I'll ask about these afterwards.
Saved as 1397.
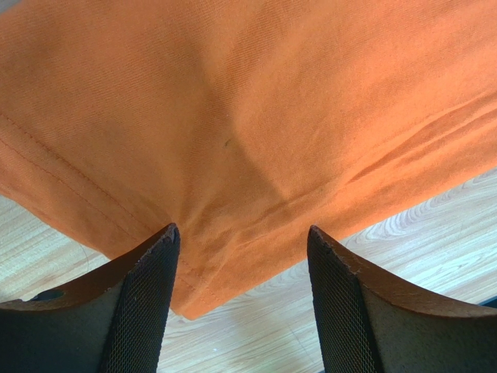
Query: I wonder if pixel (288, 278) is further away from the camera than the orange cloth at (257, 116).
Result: Yes.
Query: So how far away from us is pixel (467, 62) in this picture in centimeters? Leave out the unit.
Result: 13.4
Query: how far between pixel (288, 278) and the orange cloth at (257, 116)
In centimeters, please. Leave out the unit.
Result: 12.0
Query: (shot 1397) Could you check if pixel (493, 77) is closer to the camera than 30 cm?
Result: Yes.
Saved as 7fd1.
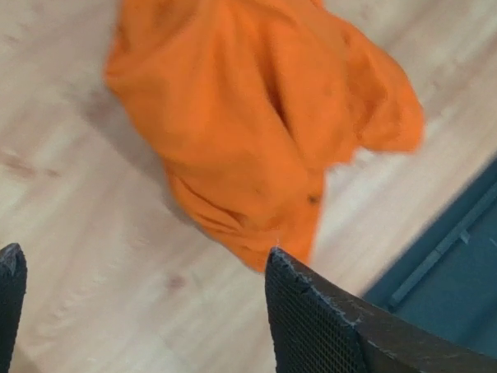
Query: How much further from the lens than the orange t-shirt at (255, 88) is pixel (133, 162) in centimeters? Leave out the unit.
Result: 7.1
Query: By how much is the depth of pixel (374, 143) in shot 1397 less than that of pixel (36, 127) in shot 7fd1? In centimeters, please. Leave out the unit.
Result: 29.6
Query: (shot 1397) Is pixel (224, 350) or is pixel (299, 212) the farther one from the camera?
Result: pixel (224, 350)
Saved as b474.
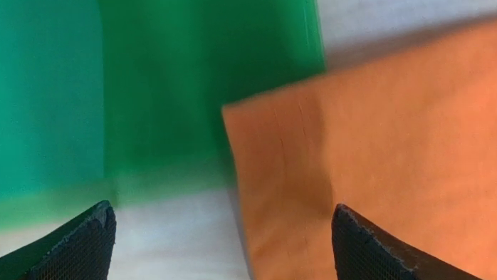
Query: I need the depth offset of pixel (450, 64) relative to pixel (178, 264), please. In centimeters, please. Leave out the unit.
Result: -2.8
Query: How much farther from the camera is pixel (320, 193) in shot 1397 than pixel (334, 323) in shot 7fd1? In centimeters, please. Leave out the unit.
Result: 6.2
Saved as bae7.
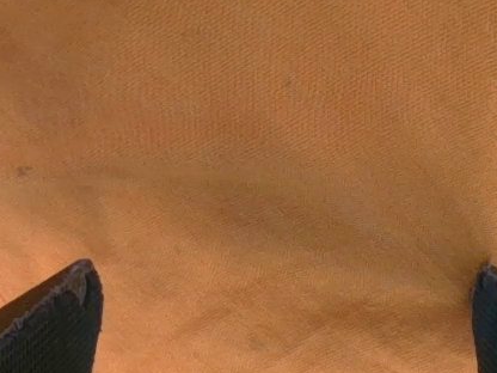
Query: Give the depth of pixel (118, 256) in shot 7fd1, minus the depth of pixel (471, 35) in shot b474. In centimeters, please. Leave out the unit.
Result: 31.0
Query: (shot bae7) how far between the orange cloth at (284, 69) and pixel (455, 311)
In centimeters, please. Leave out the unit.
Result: 5.9
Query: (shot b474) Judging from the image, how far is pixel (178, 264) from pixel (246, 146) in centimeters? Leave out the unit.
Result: 5.5
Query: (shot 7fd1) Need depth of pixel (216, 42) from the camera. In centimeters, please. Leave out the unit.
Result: 36.3
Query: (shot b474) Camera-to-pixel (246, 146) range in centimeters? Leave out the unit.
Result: 14.2
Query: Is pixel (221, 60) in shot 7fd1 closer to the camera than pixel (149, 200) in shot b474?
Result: No.
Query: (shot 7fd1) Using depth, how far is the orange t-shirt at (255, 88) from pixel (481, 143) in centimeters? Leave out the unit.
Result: 21.7
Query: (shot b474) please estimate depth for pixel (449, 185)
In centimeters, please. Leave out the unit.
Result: 15.6
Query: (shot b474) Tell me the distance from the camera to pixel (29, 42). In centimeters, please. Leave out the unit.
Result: 12.6
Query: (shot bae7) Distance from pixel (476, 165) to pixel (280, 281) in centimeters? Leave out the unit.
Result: 4.5
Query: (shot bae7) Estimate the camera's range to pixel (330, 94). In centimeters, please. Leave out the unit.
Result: 12.4
